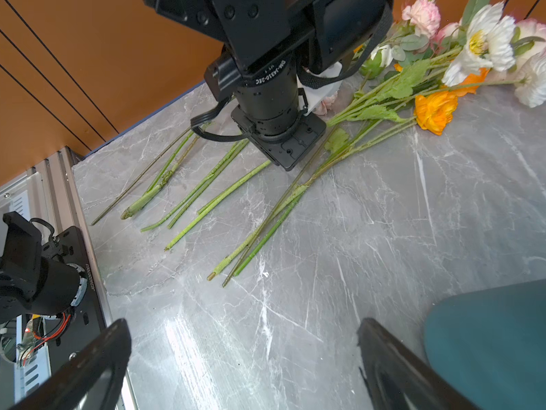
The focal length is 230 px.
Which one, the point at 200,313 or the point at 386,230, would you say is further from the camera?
the point at 386,230

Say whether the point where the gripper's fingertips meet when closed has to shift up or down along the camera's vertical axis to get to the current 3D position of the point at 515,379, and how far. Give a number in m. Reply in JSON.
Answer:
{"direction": "down", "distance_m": 0.050}

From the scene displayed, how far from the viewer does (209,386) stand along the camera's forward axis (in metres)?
0.25

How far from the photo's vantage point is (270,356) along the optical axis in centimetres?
26.1

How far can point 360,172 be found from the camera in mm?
359

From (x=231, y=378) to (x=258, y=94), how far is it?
0.888 feet

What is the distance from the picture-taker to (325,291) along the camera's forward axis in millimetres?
287

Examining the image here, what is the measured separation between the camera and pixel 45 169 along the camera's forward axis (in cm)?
42.1

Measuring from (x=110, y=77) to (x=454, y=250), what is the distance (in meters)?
0.63

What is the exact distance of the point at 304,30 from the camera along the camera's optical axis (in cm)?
15.9

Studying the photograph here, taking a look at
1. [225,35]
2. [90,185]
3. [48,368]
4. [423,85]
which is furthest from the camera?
[90,185]

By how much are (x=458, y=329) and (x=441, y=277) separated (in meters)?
0.09

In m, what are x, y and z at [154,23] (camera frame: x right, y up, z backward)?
(-0.232, 0.333, -0.414)

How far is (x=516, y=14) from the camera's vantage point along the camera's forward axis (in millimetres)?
417

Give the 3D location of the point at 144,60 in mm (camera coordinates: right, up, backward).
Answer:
(-271, 284, -443)

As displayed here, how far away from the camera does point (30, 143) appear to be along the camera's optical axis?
1.323 ft

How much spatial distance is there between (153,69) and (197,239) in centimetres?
38.3

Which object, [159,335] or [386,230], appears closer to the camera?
[159,335]

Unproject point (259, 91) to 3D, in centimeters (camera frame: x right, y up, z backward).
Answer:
(-1.1, 7.9, -16.9)

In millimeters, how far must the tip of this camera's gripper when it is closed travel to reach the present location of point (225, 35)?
141

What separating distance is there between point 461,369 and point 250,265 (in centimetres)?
21.0

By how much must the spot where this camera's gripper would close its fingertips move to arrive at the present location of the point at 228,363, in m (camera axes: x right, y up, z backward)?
(-0.039, -0.119, -0.165)

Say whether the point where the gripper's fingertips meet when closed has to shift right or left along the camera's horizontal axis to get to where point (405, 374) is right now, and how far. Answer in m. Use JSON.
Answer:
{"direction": "right", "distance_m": 0.051}

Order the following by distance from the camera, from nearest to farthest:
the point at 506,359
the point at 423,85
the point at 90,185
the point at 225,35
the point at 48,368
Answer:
1. the point at 225,35
2. the point at 506,359
3. the point at 48,368
4. the point at 423,85
5. the point at 90,185

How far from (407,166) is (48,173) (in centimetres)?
65.5

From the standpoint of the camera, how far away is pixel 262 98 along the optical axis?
177 millimetres

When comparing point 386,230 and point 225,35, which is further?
point 386,230
